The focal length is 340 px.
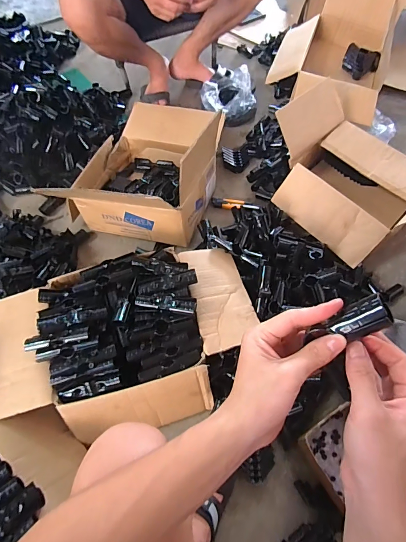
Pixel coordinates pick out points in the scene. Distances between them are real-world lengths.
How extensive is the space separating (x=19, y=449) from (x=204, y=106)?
116.2cm

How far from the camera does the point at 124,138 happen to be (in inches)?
42.37

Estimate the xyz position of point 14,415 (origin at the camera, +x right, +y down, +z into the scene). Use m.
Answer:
(-0.367, 0.283, 0.686)

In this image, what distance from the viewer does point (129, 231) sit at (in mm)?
970

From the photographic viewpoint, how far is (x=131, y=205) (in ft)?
2.903

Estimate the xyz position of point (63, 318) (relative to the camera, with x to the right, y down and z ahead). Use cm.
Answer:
(-28.1, 9.7, 70.5)

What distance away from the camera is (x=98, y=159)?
40.16 inches

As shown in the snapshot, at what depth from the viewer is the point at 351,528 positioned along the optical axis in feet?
0.922

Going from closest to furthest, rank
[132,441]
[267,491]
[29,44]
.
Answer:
1. [132,441]
2. [267,491]
3. [29,44]

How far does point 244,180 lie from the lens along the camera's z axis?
1.104 m

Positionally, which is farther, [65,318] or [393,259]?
[393,259]

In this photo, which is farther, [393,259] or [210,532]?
[393,259]

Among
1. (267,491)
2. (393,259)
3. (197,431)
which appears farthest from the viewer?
(393,259)

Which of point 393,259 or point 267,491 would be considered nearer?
point 267,491

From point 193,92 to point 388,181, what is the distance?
847mm

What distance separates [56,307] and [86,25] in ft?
2.651

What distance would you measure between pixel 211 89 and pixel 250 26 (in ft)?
1.933

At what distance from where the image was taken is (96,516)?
28.1 cm

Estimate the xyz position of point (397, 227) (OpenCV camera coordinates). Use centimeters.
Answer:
(52.3, -11.5, 86.4)

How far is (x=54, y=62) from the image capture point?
4.807 feet

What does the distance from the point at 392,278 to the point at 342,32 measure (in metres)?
1.016

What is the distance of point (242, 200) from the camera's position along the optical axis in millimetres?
1077

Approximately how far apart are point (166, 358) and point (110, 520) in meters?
0.423
